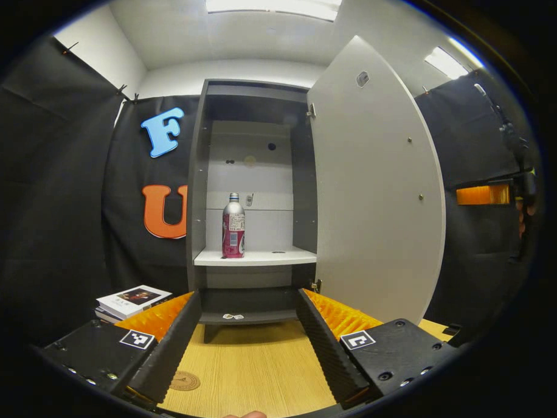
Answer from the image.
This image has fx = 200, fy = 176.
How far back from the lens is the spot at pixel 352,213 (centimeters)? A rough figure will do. Roughly 38 centimeters from the viewpoint.
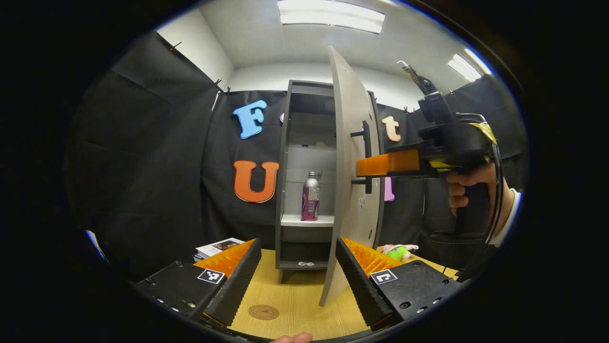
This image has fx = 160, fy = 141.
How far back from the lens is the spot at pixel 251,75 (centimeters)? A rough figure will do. Roughly 139 centimeters from the viewpoint.
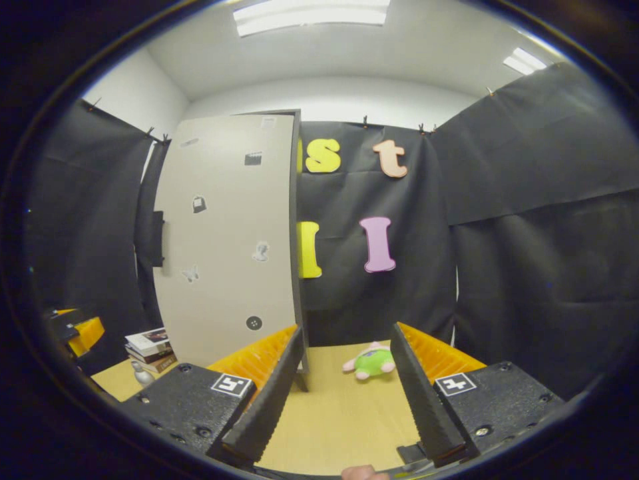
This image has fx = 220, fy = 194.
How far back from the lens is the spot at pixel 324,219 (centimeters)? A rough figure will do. Roughly 110 centimeters from the viewpoint.
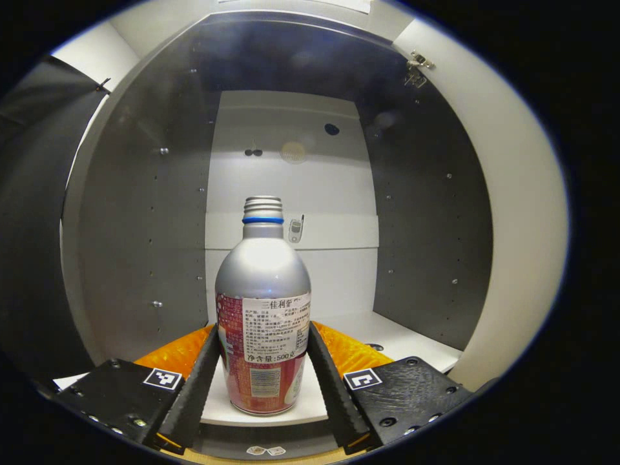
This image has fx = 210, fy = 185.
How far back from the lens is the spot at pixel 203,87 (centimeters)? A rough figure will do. Roughly 22 centimeters from the viewpoint.
